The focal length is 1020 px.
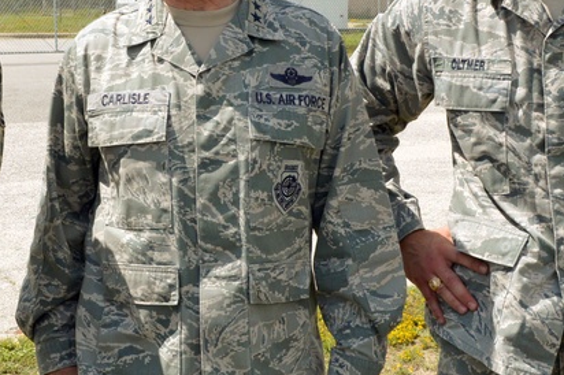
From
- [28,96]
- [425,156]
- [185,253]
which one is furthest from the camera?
[28,96]

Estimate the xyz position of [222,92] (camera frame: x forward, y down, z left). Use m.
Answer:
(2.41, -0.22, 0.14)

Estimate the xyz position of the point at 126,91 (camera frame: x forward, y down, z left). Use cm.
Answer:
(242, -23, 37)

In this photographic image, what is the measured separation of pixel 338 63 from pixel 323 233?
1.36 feet

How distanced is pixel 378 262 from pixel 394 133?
0.75 metres

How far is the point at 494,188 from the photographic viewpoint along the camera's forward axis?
2.68 meters

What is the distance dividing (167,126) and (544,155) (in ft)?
3.11

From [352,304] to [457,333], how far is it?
0.40 metres

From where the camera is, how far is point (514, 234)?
2631mm

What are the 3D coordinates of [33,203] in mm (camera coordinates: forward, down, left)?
(7938, 125, 1950)

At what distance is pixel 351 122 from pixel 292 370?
0.61m

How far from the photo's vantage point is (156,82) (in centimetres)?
241

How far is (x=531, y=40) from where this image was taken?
8.68 feet

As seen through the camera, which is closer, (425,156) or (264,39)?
(264,39)

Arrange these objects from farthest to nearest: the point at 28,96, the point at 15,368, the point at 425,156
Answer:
the point at 28,96 → the point at 425,156 → the point at 15,368

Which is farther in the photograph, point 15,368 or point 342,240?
point 15,368

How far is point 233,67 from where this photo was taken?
2.42 metres

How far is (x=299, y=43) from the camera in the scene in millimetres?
2466

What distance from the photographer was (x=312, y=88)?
245 cm

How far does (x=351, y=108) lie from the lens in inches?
98.7

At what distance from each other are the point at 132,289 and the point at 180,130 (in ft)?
1.27

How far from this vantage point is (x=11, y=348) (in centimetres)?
508

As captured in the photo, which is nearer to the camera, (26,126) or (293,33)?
(293,33)
